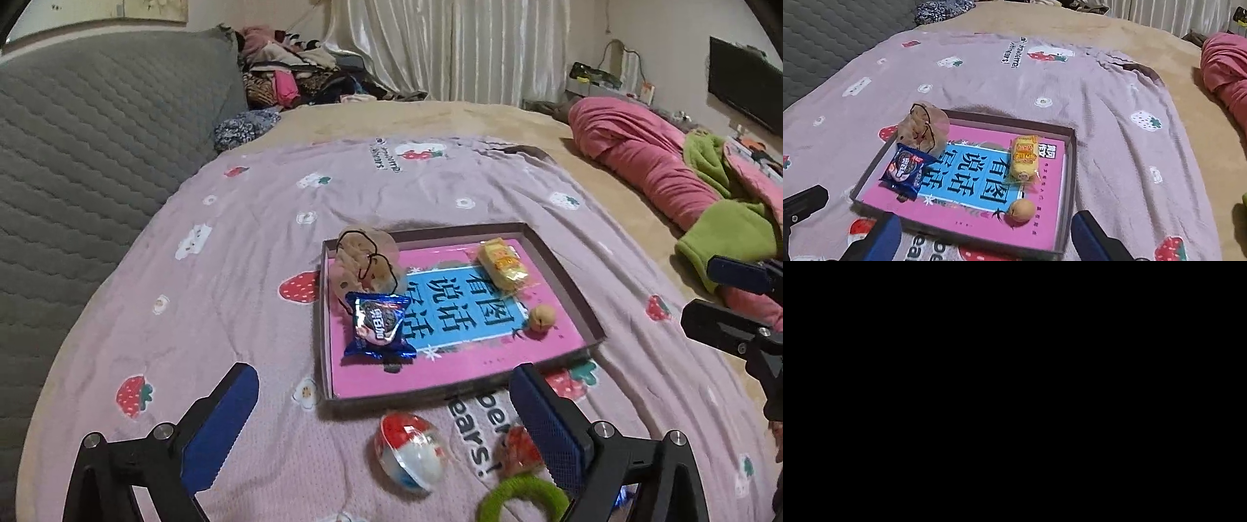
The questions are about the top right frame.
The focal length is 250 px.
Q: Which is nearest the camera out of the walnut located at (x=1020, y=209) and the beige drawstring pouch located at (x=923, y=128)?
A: The walnut.
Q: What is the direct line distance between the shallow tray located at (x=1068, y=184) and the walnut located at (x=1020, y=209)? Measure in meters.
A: 0.094 m.
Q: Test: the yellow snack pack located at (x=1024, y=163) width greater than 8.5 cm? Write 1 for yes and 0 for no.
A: 0
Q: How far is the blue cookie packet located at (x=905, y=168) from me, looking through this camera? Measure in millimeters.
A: 362 mm.
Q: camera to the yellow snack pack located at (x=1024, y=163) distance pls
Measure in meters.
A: 0.360 m.
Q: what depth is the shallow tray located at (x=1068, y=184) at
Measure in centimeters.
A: 35.1 cm.
